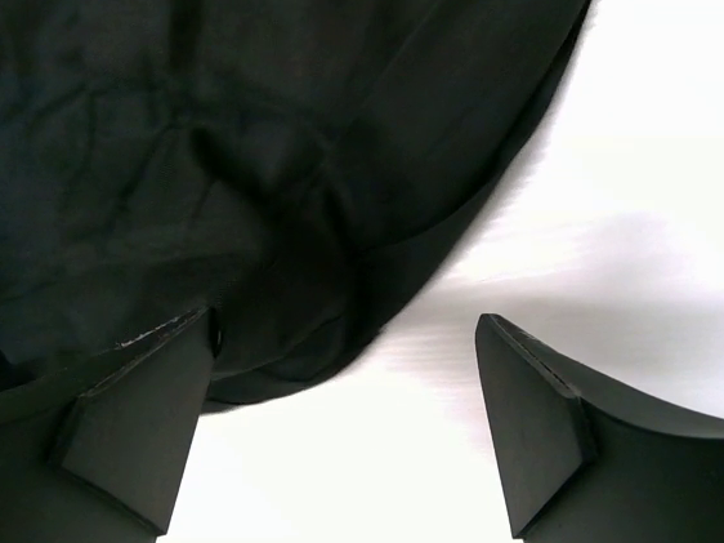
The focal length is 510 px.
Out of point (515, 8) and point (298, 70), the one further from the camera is point (298, 70).
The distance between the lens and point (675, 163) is 18.2 cm.
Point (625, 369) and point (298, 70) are 18.8 cm apart.
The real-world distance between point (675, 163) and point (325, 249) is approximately 14.4 cm.
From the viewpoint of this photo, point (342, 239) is 22.9 cm away.
